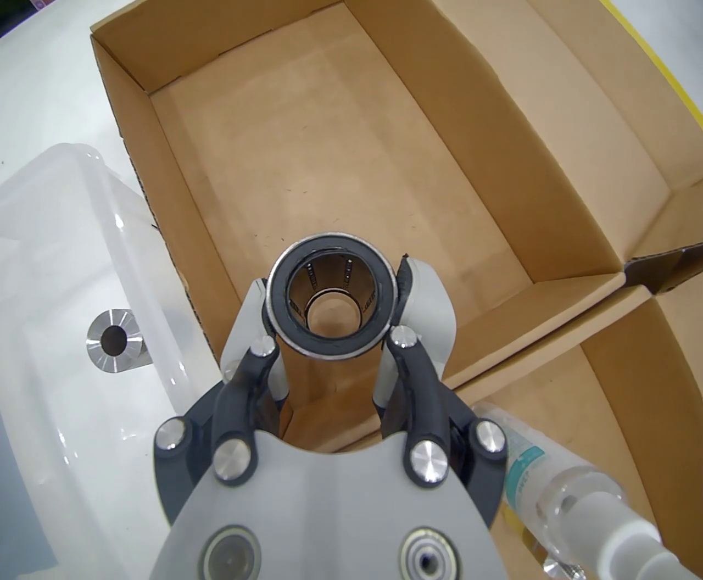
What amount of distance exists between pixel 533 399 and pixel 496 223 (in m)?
0.132

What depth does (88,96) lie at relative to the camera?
23.6 centimetres

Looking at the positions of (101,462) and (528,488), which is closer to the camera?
(528,488)

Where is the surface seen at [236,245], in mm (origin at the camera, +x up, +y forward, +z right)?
(24, 205, -81)

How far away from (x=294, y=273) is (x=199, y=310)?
6.5cm

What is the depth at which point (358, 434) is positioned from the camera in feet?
0.404

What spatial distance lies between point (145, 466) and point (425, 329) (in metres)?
0.238

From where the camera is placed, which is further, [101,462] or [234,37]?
[234,37]

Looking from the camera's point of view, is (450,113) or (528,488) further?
(450,113)

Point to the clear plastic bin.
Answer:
[55,232]

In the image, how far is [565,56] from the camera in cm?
22.5

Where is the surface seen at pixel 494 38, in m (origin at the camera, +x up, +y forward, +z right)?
(0.155, 0.159, 0.101)

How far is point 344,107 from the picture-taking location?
0.711 feet

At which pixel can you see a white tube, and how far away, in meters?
(528,467), 0.108 meters

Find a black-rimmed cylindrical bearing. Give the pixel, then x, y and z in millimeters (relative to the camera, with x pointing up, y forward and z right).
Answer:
(332,352), at (-29, 100, -3)

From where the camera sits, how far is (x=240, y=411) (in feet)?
0.221

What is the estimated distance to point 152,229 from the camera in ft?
0.486

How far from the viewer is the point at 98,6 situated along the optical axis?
25.3 centimetres

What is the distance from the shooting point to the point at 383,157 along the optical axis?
20.9cm

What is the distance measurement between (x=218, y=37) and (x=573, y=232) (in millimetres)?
307

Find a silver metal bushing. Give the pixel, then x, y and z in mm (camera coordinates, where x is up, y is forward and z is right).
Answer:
[115,341], at (-40, 154, -136)
